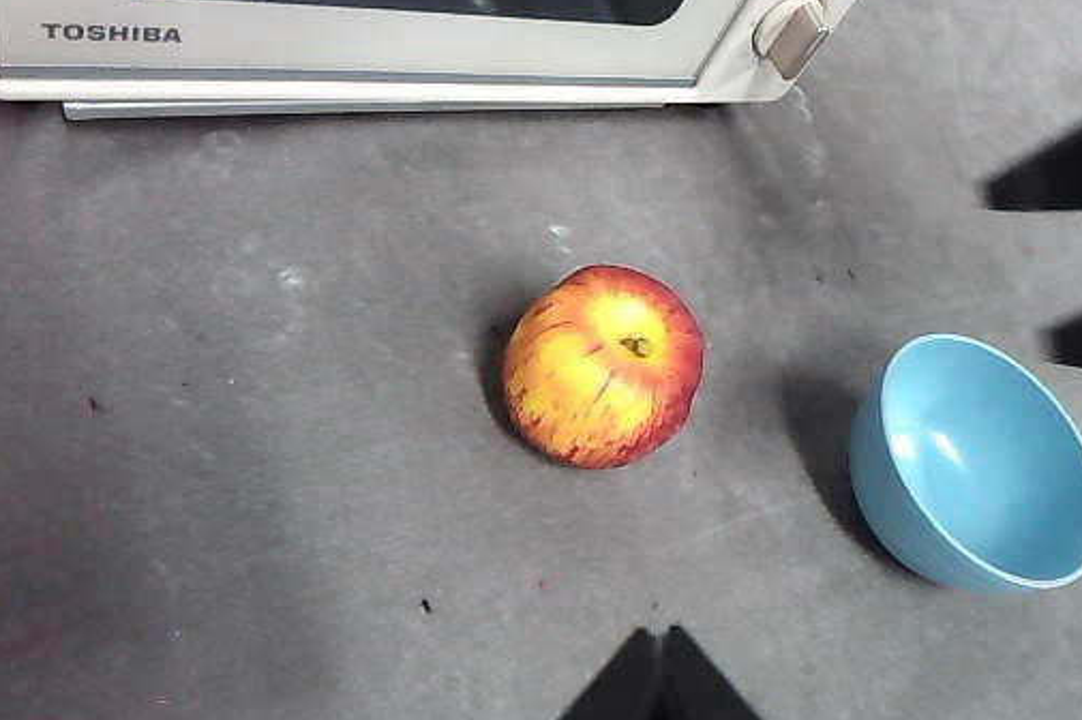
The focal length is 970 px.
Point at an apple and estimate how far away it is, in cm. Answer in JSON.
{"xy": [605, 352], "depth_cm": 34.7}
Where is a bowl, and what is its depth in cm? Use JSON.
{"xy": [975, 481], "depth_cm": 48.2}
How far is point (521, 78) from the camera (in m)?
0.449
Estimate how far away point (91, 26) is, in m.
0.331
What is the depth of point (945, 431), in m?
0.489
